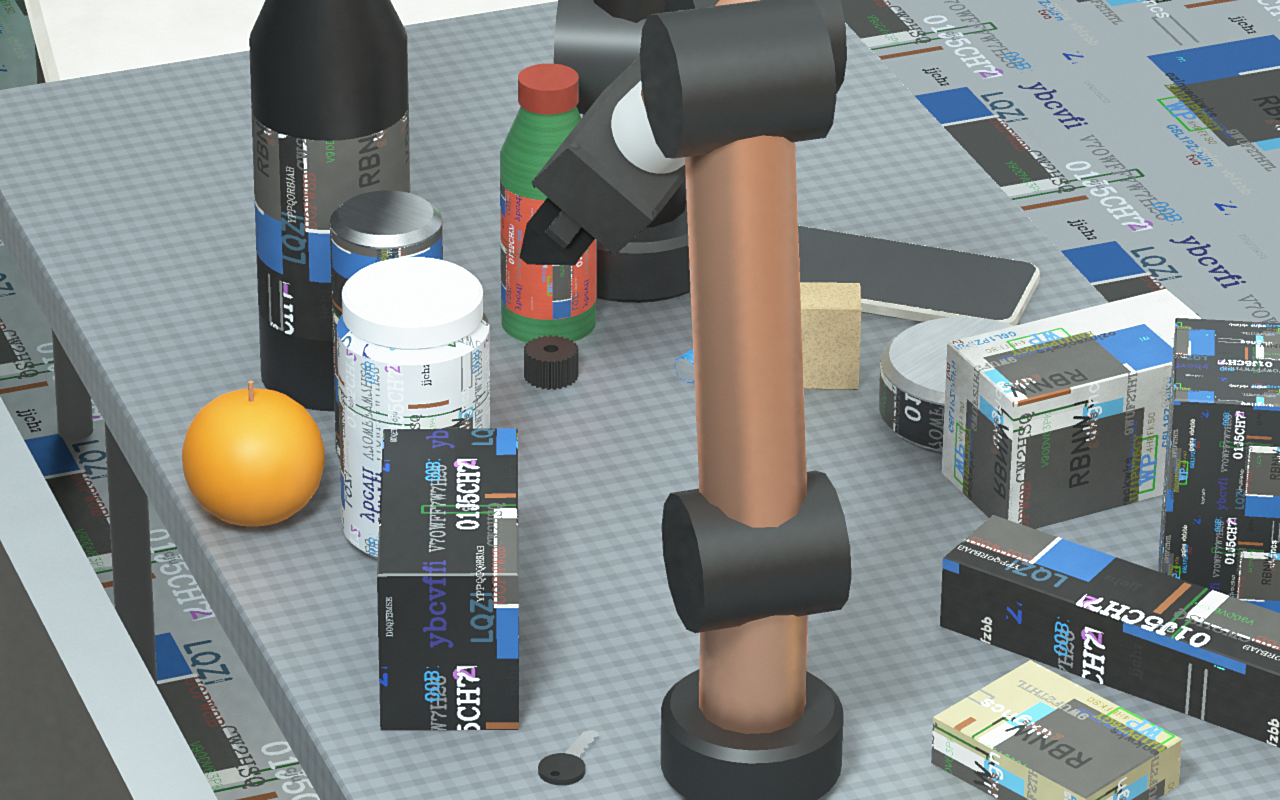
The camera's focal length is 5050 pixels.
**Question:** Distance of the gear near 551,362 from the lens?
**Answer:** 2.50 m.

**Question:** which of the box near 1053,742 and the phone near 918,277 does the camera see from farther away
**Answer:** The phone.

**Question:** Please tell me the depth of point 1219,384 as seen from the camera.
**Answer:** 2.26 m.

